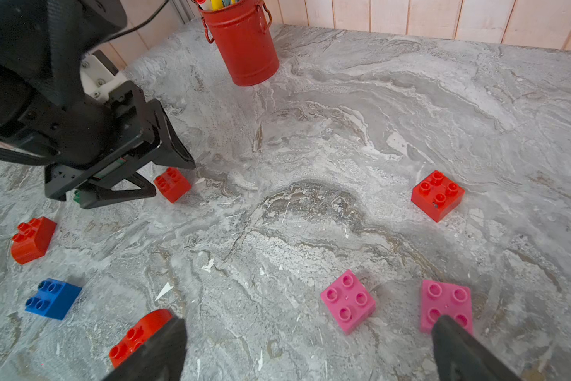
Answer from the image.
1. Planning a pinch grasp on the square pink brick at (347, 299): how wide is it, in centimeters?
3.2 cm
